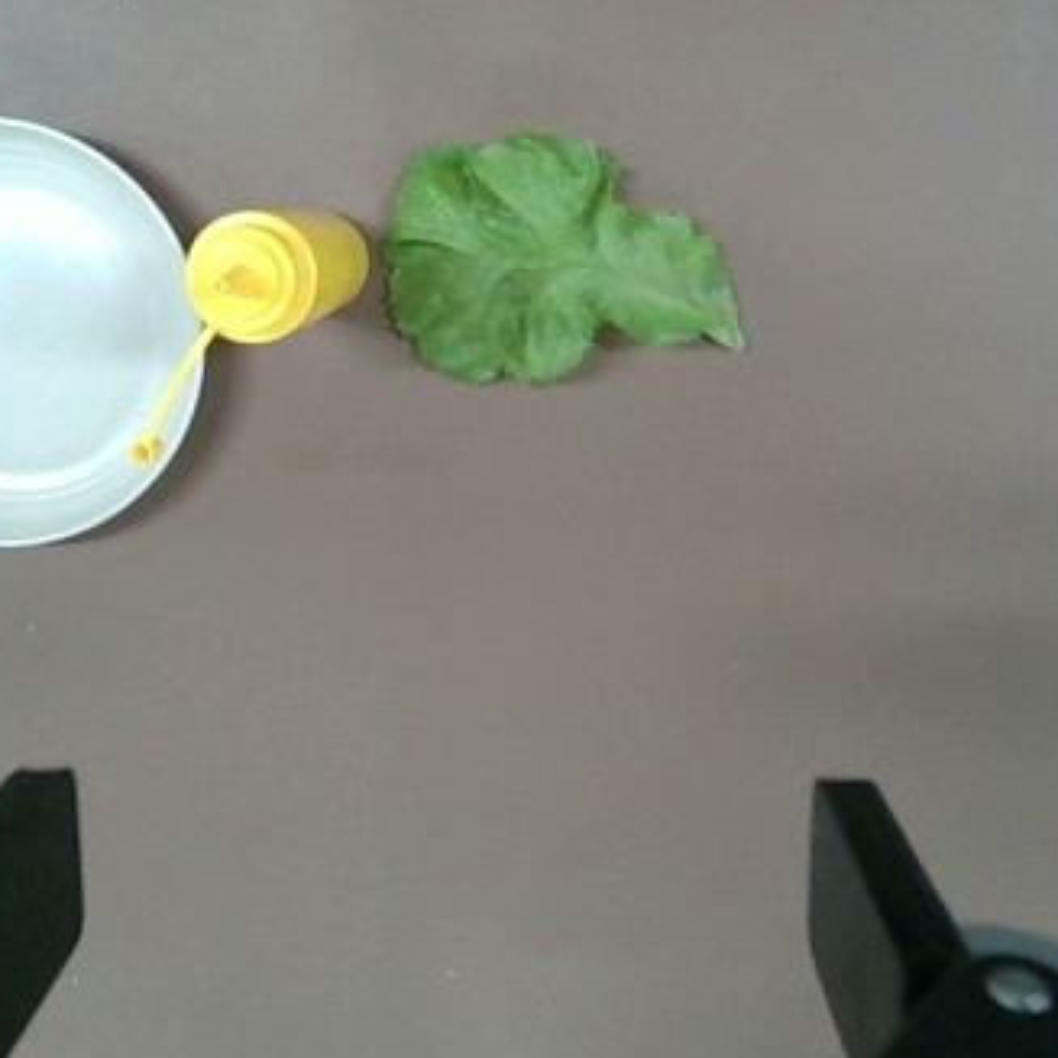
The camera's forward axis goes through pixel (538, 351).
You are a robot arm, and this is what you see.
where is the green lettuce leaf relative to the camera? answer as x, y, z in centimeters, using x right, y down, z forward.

(-0.9, -4.5, 56.2)

